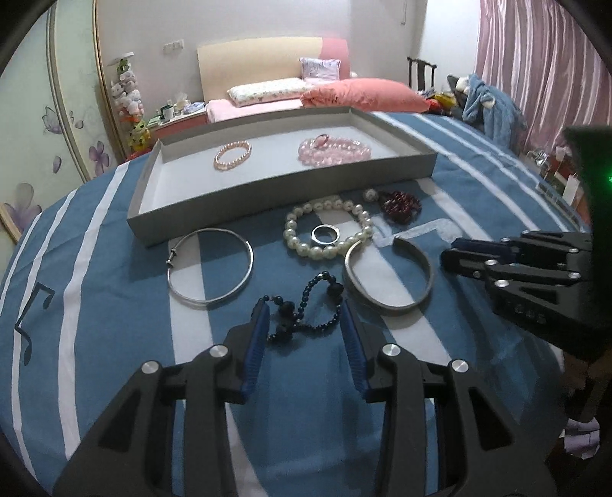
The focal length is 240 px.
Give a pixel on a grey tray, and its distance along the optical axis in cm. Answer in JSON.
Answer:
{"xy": [268, 199], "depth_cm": 19.2}

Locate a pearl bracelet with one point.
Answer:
(329, 226)

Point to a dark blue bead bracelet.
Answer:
(306, 306)

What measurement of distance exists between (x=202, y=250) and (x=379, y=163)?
0.580ft

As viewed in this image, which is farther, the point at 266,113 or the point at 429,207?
the point at 266,113

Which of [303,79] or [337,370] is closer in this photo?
[337,370]

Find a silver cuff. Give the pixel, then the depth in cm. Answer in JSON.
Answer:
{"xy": [388, 275], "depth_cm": 15.9}

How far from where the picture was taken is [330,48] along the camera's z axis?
1.68 metres

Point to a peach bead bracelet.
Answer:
(232, 155)

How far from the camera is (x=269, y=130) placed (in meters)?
0.33

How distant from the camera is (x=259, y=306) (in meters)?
0.11

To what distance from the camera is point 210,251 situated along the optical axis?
0.17m

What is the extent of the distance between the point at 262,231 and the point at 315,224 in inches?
1.72

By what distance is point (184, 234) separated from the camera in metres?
0.18

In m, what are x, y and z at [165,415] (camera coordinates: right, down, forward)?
(-0.045, 0.054, 0.052)

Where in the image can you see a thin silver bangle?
(210, 268)

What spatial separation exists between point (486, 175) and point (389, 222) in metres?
0.25

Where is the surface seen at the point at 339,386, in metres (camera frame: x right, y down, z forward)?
(0.018, 0.074, 0.110)

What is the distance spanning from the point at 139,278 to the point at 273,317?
0.12 m

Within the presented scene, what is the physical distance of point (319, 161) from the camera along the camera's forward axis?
256 mm

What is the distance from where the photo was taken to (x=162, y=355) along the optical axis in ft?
0.38

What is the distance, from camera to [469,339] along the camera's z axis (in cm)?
12.2

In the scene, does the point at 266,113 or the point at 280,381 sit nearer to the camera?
the point at 280,381
